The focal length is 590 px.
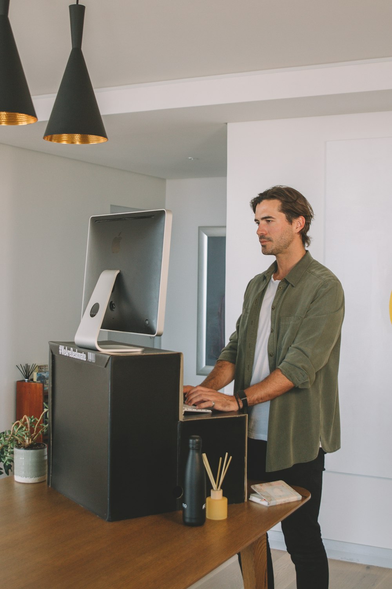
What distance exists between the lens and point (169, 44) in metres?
3.09

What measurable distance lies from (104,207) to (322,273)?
3.64 metres

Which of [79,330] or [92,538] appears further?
[79,330]

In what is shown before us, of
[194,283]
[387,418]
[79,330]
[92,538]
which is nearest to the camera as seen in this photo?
[92,538]

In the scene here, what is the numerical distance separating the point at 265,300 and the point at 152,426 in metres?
0.87

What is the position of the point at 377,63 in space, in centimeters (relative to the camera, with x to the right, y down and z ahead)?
(100, -127, 323)

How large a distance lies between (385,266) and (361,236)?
0.78 feet

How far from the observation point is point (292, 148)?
378 cm

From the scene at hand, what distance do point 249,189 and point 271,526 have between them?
2592 millimetres

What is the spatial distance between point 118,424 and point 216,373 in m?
0.89

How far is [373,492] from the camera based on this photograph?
140 inches

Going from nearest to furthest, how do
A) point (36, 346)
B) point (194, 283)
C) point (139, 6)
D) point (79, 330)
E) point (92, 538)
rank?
1. point (92, 538)
2. point (79, 330)
3. point (139, 6)
4. point (36, 346)
5. point (194, 283)

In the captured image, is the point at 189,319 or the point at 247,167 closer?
the point at 247,167

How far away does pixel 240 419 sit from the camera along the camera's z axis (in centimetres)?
184

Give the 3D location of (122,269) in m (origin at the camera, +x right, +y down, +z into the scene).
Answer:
(-0.24, -0.08, 1.90)

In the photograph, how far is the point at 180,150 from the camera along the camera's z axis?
4.80 m

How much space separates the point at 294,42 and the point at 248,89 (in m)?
0.48

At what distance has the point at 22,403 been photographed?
4.68 m

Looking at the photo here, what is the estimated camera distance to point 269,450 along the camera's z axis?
84.3 inches

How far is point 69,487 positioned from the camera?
6.12 feet

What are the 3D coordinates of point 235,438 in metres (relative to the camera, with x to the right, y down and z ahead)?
(0.12, 0.45, 1.84)

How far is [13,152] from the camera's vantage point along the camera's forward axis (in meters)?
4.72

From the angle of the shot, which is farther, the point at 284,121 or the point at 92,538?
the point at 284,121
